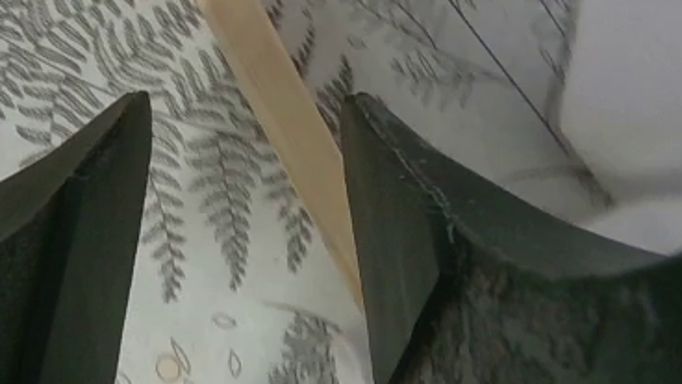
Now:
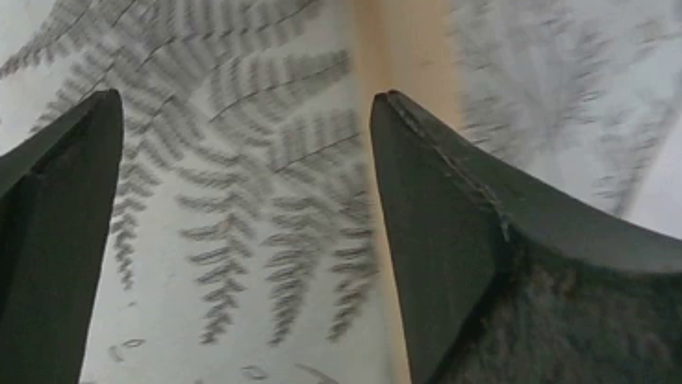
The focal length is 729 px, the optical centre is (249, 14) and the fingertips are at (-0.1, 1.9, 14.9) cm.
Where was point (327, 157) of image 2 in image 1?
[223, 89]
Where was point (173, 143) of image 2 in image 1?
[79, 118]
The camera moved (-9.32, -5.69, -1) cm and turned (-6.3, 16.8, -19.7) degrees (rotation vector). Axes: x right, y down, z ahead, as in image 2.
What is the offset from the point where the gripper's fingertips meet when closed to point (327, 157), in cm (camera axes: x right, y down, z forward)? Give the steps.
Match in image 1: (223, 89)
Lens distortion: small
Corrected for the turn = (223, 89) rotated by (6.3, -16.8, 19.7) degrees = (-7, -40)
Parallax in x = -7 - 327 = -334 px
Pixels from centre = -7 - 249 = -256 px
Depth = (focal length × move right - pixels from centre × move ahead) / parallax = (729 × (-9.32) - (-256) × (-1)) / (-334) = (-6794.28 - 256) / (-334) = -7050.28 / (-334) = 21.1 cm
Right of the camera = (x - centre x) × depth / focal length = (327 - 249) × 21.1 / 729 = 2.3 cm
Down from the camera = (y - centre y) × depth / focal length = (157 - 14) × 21.1 / 729 = 4.1 cm
From the fingertips = (right, down, depth) - fingertips = (2.3, 4.1, 21.1) - (-0.1, 1.9, 14.9) = (2.4, 2.2, 6.2) cm
Between the fingers? no
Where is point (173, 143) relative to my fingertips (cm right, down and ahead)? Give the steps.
Match in image 1: (79, 118)
Lens distortion: small
Corrected for the turn = (79, 118) rotated by (6.3, -16.8, 19.7) degrees = (-180, -64)
Parallax in x = -180 - 173 = -353 px
Pixels from centre = -180 - 249 = -429 px
Depth = (focal length × move right - pixels from centre × move ahead) / parallax = (729 × (-9.32) - (-429) × (-1)) / (-353) = (-6794.28 - 429) / (-353) = -7223.28 / (-353) = 20.5 cm
Right of the camera = (x - centre x) × depth / focal length = (173 - 249) × 20.5 / 729 = -2.1 cm
Down from the camera = (y - centre y) × depth / focal length = (143 - 14) × 20.5 / 729 = 3.6 cm
From the fingertips = (right, down, depth) - fingertips = (-2.1, 3.6, 20.5) - (-0.1, 1.9, 14.9) = (-2.0, 1.7, 5.6) cm
Between the fingers? no
